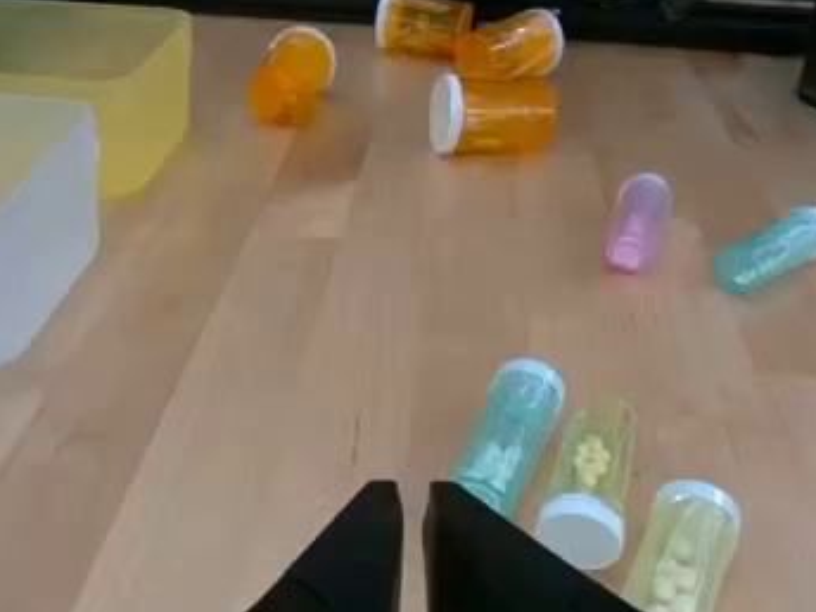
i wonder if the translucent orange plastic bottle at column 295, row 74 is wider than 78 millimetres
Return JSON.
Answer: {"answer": false}
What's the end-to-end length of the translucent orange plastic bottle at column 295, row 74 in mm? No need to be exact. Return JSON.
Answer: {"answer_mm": 72}
